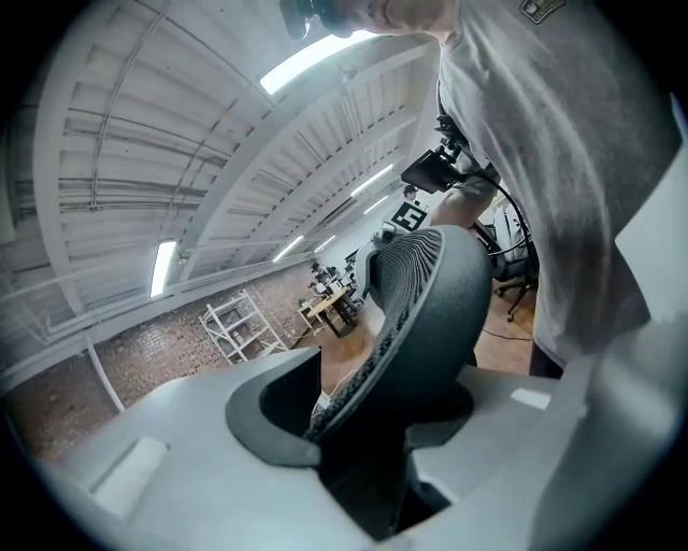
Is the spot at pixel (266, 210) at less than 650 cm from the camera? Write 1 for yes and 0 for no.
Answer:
1
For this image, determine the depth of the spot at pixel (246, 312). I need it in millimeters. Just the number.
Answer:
3512
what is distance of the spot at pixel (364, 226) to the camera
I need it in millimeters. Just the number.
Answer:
4613
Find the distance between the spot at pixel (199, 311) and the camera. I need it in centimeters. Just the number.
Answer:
257.8
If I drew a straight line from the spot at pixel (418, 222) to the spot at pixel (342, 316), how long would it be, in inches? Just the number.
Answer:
127.4
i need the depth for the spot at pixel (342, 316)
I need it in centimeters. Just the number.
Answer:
333.5
